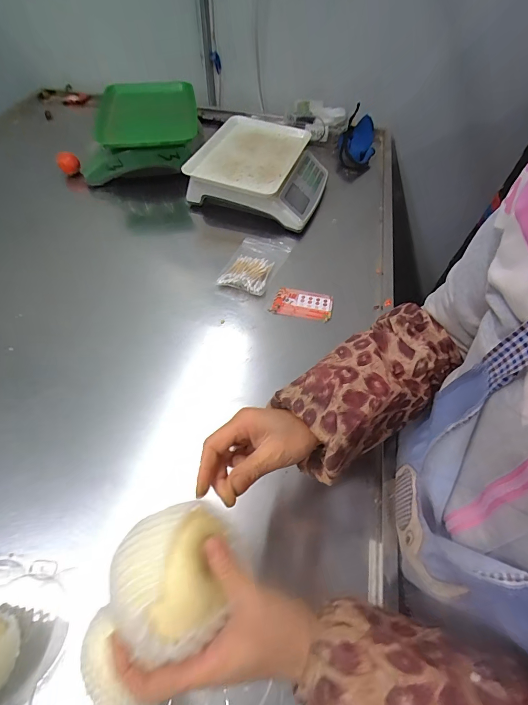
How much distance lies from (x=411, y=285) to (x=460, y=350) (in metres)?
0.952

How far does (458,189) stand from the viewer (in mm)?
1049

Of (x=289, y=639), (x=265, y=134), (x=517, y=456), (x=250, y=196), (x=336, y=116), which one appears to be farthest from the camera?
(x=336, y=116)

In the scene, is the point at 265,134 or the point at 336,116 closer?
the point at 265,134

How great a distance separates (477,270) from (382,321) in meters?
0.121

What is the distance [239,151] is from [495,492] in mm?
770

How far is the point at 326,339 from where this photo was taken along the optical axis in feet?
2.832

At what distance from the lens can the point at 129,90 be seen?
2.762 feet

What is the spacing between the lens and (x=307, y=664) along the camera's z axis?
0.744 ft

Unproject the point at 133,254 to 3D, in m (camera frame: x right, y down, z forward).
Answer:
(-0.341, -0.257, 0.893)

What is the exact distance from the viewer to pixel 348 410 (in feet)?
1.019

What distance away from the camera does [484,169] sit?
40.34 inches

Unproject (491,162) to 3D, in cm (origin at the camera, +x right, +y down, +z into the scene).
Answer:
(67.4, -56.2, 101.2)

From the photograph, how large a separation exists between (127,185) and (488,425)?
856 millimetres

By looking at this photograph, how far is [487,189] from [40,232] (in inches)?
50.21

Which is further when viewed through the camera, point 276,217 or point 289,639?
point 276,217

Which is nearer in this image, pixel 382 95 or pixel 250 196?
pixel 250 196

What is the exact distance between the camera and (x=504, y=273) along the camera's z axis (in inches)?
9.59

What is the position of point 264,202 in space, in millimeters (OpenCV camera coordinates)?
(2, -314, 714)

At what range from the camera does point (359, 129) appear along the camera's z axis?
917 millimetres

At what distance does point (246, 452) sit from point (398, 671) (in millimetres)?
188

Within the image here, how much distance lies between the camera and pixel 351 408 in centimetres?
31.2

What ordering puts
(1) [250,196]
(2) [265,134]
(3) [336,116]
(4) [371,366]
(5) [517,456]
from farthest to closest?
(3) [336,116], (2) [265,134], (1) [250,196], (4) [371,366], (5) [517,456]
